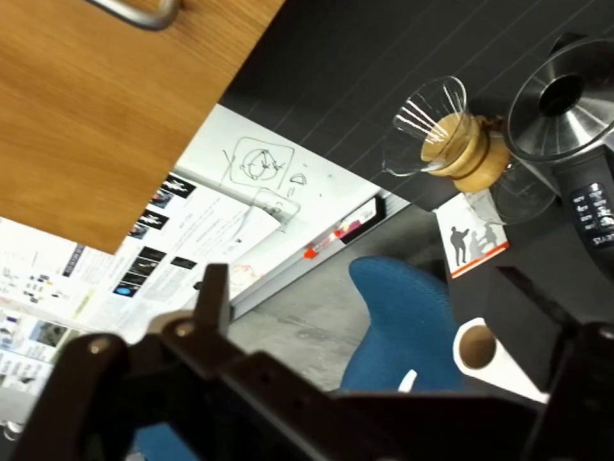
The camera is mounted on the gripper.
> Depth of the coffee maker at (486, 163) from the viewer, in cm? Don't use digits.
sixty-five centimetres
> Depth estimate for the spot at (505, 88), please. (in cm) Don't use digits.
sixty-eight centimetres
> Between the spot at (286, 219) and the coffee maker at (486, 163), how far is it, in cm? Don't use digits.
sixty-two centimetres
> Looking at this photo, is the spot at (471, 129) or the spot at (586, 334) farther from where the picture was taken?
the spot at (471, 129)
